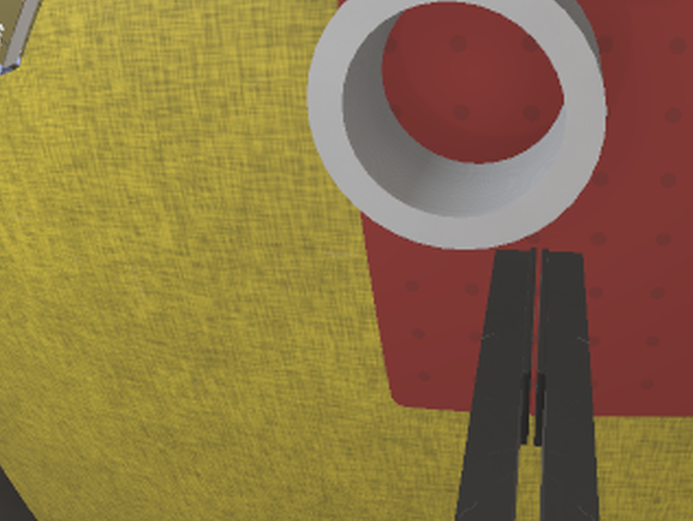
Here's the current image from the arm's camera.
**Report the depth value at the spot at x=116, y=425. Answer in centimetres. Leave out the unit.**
46.7

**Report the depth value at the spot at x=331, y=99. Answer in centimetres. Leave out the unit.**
21.6

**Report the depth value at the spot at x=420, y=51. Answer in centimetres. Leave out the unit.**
24.5

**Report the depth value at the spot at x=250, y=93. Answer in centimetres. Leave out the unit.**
28.2

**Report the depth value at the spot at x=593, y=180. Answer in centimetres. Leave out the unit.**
24.9

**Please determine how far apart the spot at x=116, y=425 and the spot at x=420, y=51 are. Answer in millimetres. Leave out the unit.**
368

